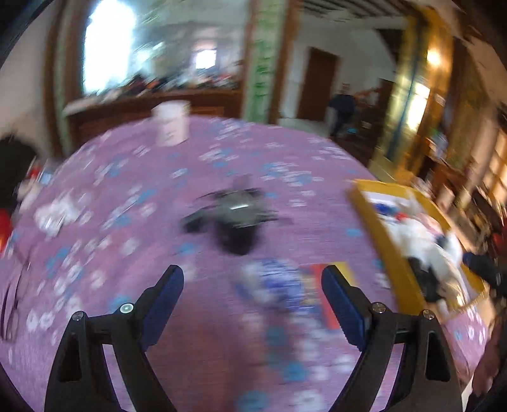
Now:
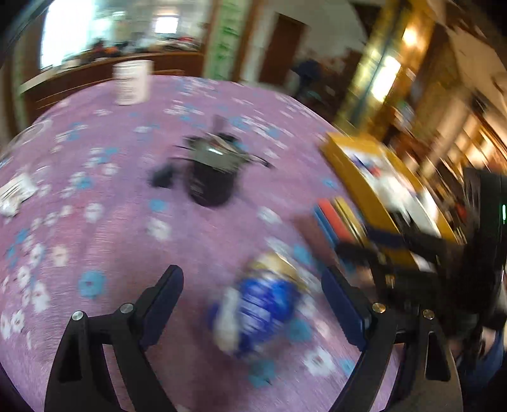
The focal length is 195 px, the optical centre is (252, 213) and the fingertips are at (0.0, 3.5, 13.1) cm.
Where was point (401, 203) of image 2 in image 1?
[421, 251]
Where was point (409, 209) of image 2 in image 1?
[429, 256]
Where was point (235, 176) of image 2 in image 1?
[258, 227]
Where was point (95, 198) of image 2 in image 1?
[132, 235]
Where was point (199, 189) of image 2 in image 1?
[224, 239]
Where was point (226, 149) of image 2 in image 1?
[247, 205]
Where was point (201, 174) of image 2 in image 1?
[225, 228]
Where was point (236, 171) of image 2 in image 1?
[258, 224]
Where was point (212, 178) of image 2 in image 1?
[234, 232]
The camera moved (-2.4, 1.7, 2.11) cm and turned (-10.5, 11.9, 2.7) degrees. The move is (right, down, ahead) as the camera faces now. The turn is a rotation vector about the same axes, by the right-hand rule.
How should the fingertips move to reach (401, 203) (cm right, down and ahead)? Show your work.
Match in image 1: (421, 251)
Lens distortion: too large to triangulate
Depth by eye ≈ 22.6 cm
Right of the camera ≈ 22.0 cm
Down from the camera ≈ -1.4 cm
From the fingertips = (right, down, depth) - fingertips = (22.0, -1.4, 22.6) - (0.0, 3.5, 13.1) = (22.0, -4.9, 9.5) cm
Would closing now pinch that exact spot? no
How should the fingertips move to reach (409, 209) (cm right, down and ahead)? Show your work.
Match in image 1: (429, 256)
Lens distortion: too large to triangulate
Depth by eye ≈ 21.8 cm
Right of the camera ≈ 23.1 cm
Down from the camera ≈ -0.5 cm
From the fingertips = (right, down, depth) - fingertips = (23.1, -0.5, 21.8) - (0.0, 3.5, 13.1) = (23.1, -4.0, 8.7) cm
Would closing now pinch that exact spot? no
